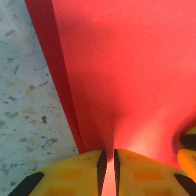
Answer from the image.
the point at (x=66, y=118) to the paper at (x=138, y=65) dist (m) ... 0.046
Euclidean distance the point at (x=85, y=149) to the point at (x=143, y=65) (m) ... 0.055
Euclidean distance the point at (x=113, y=90) to the point at (x=69, y=17) (m) ... 0.039
distance camera to the paper at (x=138, y=65) (m) ... 0.083
depth of the point at (x=113, y=90) (m) ... 0.081
the point at (x=66, y=118) depth estimate (m) ... 0.075
distant one of the point at (x=69, y=17), the point at (x=85, y=149) ... point at (x=85, y=149)
